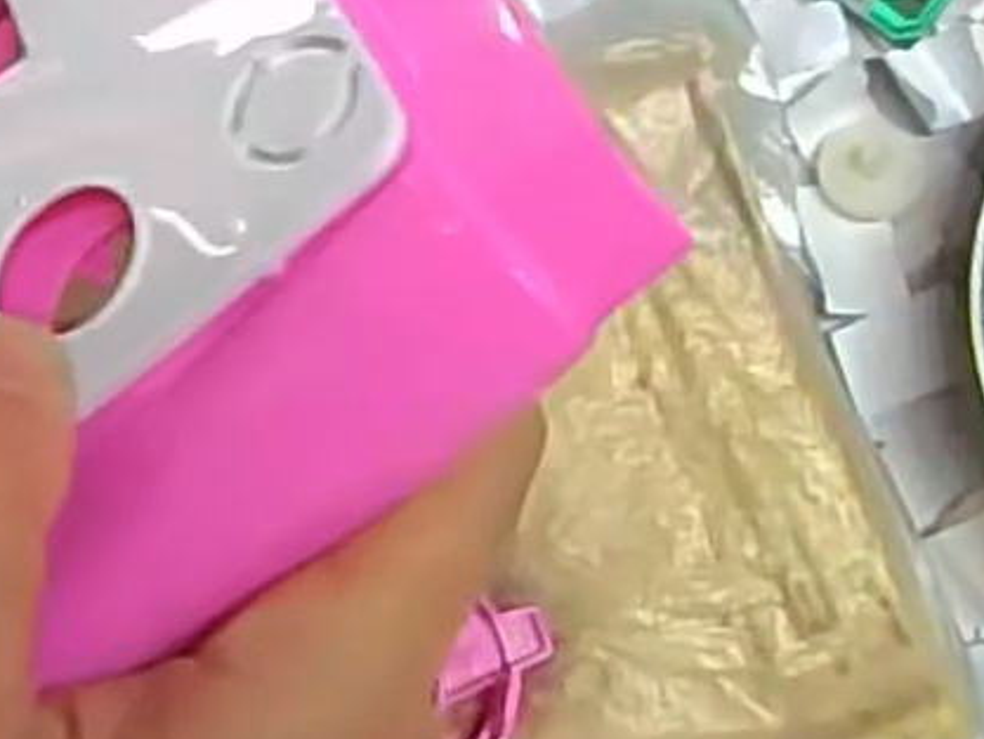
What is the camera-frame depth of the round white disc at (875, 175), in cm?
33.5
